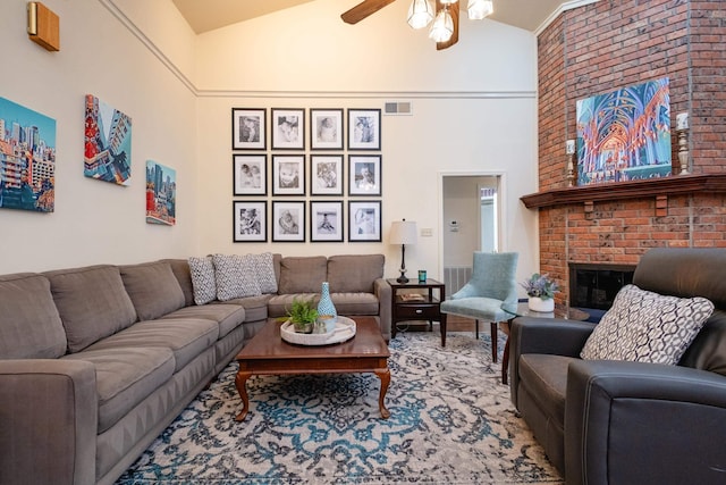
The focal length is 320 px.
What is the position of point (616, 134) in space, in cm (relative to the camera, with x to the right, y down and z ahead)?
(273, -116, 347)

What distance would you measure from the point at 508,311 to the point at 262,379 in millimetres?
1932

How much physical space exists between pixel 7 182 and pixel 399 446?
2568 mm

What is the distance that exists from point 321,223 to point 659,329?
11.3 ft

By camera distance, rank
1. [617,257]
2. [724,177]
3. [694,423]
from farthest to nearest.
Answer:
[617,257]
[724,177]
[694,423]

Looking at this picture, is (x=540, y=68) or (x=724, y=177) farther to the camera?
(x=540, y=68)

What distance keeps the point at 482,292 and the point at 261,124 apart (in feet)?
11.2

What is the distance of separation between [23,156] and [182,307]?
1553mm

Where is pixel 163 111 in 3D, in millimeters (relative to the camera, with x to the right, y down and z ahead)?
(-2104, -1379, 3400)

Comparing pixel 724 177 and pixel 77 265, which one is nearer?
pixel 77 265

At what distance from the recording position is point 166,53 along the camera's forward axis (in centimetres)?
339

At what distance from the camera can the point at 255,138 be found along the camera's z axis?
4.19m

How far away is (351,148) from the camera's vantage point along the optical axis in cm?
423

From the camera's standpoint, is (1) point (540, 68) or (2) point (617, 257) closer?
(2) point (617, 257)

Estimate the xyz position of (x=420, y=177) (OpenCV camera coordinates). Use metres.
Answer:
(0.76, -0.86, 4.29)

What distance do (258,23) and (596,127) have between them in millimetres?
4291

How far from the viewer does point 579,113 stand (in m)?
3.74

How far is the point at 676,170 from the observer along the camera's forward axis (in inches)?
127

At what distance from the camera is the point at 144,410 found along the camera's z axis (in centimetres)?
156

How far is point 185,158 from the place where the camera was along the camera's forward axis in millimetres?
3867

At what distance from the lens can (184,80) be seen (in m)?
3.81

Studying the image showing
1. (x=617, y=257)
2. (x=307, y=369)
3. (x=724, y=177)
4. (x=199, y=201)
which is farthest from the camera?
(x=199, y=201)

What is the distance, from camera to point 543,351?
182cm
